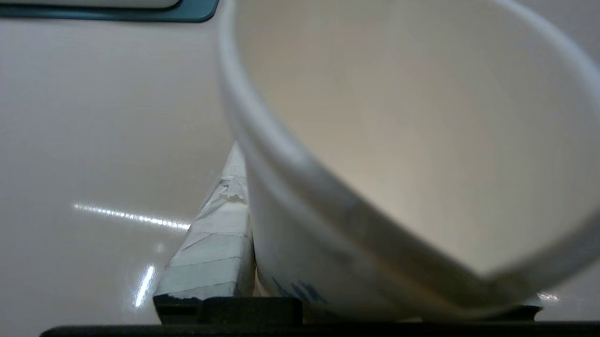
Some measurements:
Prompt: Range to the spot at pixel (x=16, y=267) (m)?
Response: 0.13 meters

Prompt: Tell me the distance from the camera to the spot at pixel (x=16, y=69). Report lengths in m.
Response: 0.19 meters

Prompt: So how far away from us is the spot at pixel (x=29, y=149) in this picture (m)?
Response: 0.16 meters

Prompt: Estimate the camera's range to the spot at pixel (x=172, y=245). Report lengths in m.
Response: 0.14 meters

